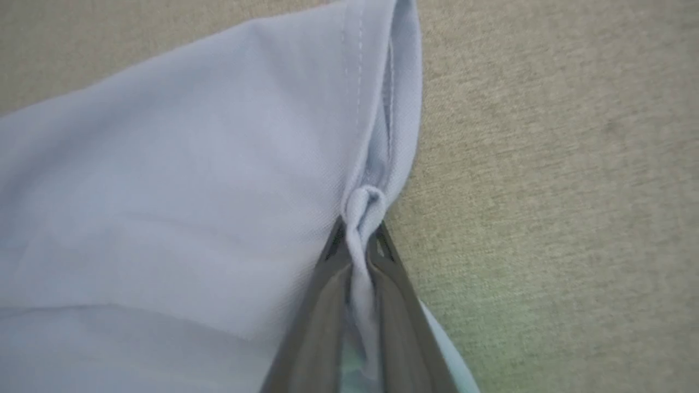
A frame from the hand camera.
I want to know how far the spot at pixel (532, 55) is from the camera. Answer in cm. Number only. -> 8.9
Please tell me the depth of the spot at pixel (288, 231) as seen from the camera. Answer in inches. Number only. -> 4.0
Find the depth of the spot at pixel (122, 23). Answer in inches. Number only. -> 5.2
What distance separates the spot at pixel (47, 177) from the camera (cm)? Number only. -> 12.3
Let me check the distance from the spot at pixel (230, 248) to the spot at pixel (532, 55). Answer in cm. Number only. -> 12.9
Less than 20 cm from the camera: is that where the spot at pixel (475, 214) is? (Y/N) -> Y
